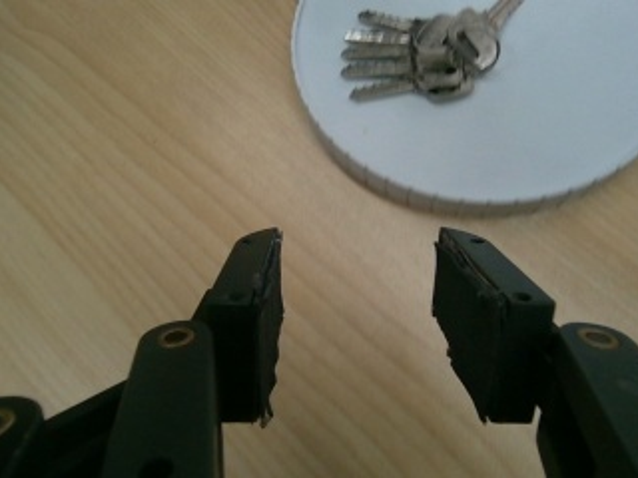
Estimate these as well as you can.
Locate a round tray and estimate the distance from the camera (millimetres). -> x=537, y=128, 172 mm
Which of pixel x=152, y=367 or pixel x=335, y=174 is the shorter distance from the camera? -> Pretty sure it's pixel x=152, y=367.
